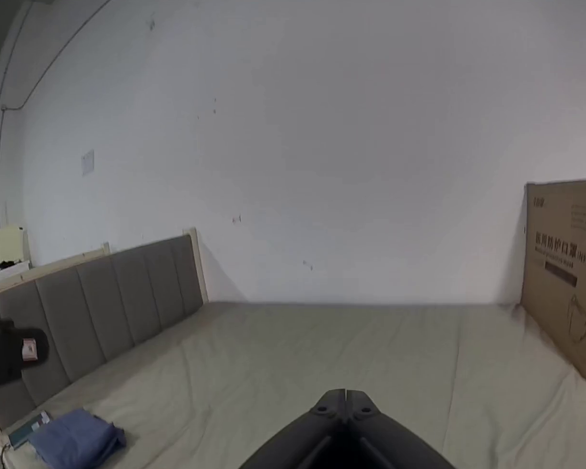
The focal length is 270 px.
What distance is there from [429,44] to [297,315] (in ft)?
4.097

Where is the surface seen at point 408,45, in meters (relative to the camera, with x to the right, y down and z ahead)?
(0.427, -0.809, 0.905)

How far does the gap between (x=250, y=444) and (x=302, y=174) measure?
3.198 feet

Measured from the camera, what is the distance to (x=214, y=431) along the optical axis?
44.6cm

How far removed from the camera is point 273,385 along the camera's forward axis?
596 mm

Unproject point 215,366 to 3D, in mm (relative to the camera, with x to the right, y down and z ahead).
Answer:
(-239, 368, 714)

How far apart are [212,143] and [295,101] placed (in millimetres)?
446

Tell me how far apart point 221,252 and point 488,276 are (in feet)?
3.970

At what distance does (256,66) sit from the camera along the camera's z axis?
1161 millimetres

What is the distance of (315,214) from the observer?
1132 mm

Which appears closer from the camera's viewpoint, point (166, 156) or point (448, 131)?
point (448, 131)

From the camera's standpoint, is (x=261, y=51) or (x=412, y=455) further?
(x=261, y=51)

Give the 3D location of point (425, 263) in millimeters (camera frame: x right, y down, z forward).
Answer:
(520, 103, 982)

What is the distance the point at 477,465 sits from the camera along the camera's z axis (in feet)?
0.819

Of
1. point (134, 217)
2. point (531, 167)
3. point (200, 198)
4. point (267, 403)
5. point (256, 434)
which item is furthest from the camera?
point (134, 217)

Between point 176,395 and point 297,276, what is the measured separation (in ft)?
2.390

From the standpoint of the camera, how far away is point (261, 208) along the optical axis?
122.1cm

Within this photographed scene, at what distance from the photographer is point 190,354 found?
0.797 meters

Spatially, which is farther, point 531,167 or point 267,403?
point 531,167

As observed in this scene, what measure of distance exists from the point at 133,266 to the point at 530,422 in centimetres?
130.1

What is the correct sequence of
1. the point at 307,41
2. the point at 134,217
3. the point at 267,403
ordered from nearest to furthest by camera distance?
the point at 267,403 → the point at 307,41 → the point at 134,217

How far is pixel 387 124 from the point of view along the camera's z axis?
985 mm

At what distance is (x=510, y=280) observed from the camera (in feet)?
2.785
